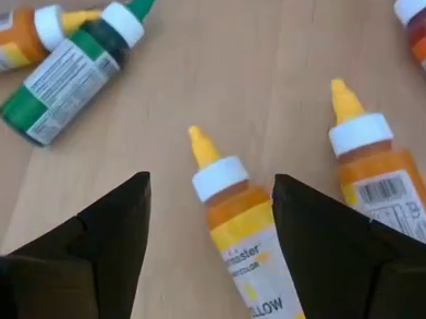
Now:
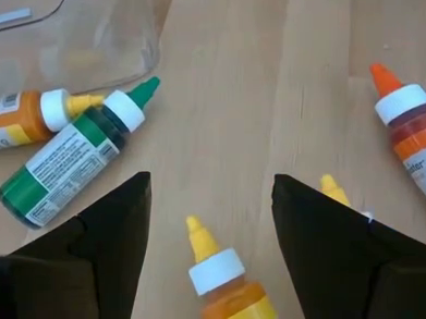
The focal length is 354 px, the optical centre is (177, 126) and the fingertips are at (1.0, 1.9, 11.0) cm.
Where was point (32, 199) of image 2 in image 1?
[32, 116]
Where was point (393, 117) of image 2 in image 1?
[413, 13]
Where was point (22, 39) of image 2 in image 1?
out of view
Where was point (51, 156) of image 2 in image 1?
[48, 71]
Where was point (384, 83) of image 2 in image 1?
out of view
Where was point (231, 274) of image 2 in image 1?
[234, 180]
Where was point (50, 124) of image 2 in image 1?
[46, 41]
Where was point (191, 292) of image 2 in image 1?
[195, 199]
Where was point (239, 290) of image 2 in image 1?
[242, 193]
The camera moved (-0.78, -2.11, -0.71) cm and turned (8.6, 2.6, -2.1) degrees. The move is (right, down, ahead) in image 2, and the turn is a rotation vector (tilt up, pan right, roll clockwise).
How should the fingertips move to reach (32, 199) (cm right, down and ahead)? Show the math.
Same point in image 1: (32, 116)
Lens distortion: small
With the camera's turn undone = (32, 116) rotated by (-8.6, -2.6, 2.1) degrees = (11, 164)
Shift in y = 164 - 199 = -35 px
Pixels from centre = 164 - 126 = 38 px
Depth = (focal length * move down - pixels from centre * move ahead) / shift = (354 * (-2.11) - 38 * (-0.71)) / (-35) = (-746.94 - (-26.98)) / (-35) = -719.96 / (-35) = 20.6 cm
Right of the camera = (x - centre x) * depth / focal length = (32 - 177) * 20.6 / 354 = -8.4 cm
Down from the camera = (y - centre y) * depth / focal length = (199 - 126) * 20.6 / 354 = 4.2 cm
From the fingertips = (right, down, depth) - fingertips = (-8.4, 4.2, 20.6) - (1.0, 1.9, 11.0) = (-9.4, 2.3, 9.6) cm
Between the fingers? no
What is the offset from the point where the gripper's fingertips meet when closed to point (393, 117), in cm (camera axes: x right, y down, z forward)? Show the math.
Same point in image 1: (413, 13)
Lens distortion: small
With the camera's turn undone = (413, 13) rotated by (-8.6, -2.6, 2.1) degrees = (386, 79)
Shift in y = 79 - 117 = -38 px
Pixels from centre = 79 - 126 = -47 px
Depth = (focal length * move down - pixels from centre * move ahead) / shift = (354 * (-2.11) - (-47) * (-0.71)) / (-38) = (-746.94 - 33.37) / (-38) = -780.31 / (-38) = 20.5 cm
Right of the camera ~ 12.7 cm
Down from the camera ~ -0.5 cm
From the fingertips = (right, down, depth) - fingertips = (12.7, -0.5, 20.5) - (1.0, 1.9, 11.0) = (11.7, -2.4, 9.5) cm
Between the fingers? no
